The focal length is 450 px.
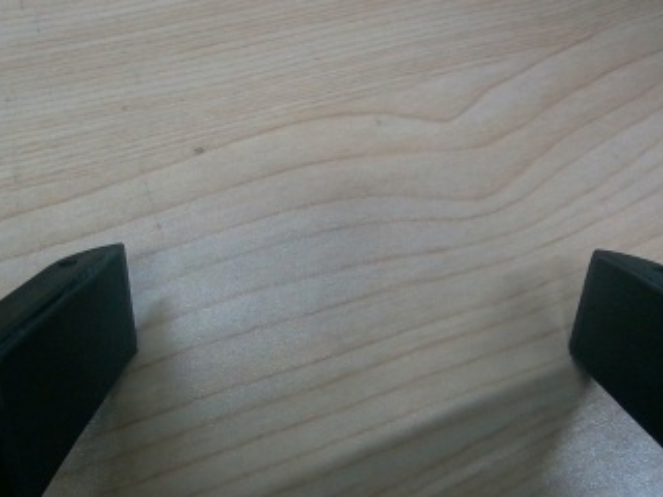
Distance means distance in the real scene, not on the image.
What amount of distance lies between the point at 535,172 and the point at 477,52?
0.043m

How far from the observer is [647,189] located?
11.9cm

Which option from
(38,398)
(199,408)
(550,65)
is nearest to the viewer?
(38,398)

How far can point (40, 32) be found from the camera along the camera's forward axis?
0.436 feet

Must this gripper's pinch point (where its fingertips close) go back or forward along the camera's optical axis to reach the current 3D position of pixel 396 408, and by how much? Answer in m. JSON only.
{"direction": "back", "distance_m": 0.021}

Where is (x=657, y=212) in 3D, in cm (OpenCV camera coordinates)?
(8.2, -0.9, 11.6)

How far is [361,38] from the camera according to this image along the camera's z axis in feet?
0.449

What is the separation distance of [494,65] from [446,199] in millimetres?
50

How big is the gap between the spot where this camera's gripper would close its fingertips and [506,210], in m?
0.043

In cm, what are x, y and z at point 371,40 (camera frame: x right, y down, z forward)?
(1.2, -6.3, 13.6)

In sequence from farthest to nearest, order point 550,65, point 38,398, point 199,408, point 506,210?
1. point 550,65
2. point 506,210
3. point 199,408
4. point 38,398

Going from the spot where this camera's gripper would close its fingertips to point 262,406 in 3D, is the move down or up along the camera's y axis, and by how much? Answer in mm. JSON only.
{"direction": "down", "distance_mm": 25}

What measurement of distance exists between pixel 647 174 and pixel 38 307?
14.0 centimetres

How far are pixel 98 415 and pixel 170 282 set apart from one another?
0.031 m

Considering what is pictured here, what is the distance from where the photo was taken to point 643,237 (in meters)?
0.113

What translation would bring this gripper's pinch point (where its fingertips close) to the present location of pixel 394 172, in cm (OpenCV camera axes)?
(1.2, -2.7, 0.3)

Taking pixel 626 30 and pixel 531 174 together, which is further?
pixel 626 30

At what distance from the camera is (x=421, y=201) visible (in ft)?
0.374

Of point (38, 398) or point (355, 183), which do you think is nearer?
point (38, 398)

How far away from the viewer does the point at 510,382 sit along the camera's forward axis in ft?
0.317

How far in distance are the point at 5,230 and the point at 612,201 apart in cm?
15.1

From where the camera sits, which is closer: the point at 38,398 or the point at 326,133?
the point at 38,398

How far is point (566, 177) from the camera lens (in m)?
0.119

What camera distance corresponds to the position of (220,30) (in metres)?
0.136

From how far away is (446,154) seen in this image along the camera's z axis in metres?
0.120

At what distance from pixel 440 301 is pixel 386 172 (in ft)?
0.118

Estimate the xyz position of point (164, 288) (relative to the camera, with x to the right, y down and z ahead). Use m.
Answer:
(-0.038, 0.009, 0.101)
